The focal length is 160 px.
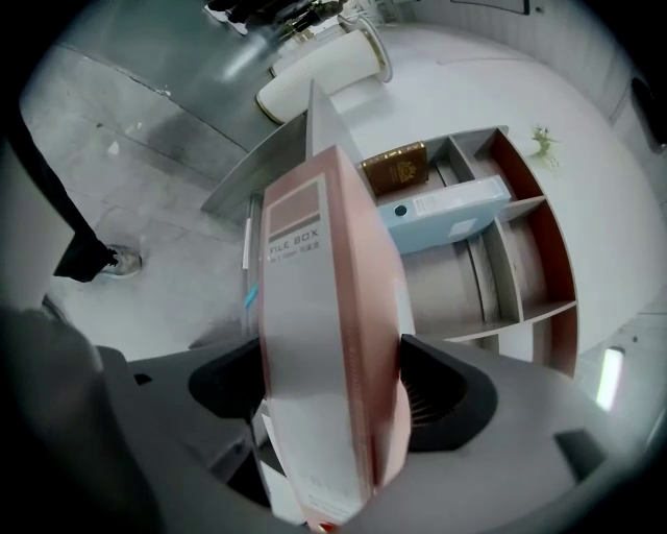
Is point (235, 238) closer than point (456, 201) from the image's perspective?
No

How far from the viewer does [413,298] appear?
1.637 feet

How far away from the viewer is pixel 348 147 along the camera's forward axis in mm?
394

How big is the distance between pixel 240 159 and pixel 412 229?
0.80m

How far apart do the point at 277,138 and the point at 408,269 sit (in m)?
0.60

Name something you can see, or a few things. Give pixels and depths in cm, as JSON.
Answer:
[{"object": "pink file box", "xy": [323, 261], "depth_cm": 6.3}]

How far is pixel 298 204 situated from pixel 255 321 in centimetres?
51.1

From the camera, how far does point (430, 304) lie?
1.533ft

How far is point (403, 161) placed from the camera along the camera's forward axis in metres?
0.47

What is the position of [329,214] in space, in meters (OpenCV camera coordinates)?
(-0.003, -0.024, 0.078)

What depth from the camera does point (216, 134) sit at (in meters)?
0.45

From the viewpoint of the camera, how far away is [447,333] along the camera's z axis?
0.36m

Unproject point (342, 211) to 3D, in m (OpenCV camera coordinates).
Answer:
(0.003, -0.024, 0.074)

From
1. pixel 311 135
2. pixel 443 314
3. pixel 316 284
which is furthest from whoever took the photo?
pixel 443 314

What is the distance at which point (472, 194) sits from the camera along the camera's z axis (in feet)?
0.80

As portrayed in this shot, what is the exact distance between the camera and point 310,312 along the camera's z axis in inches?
2.40

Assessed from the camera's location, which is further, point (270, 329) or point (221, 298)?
point (221, 298)

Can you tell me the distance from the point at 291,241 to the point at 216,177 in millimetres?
973
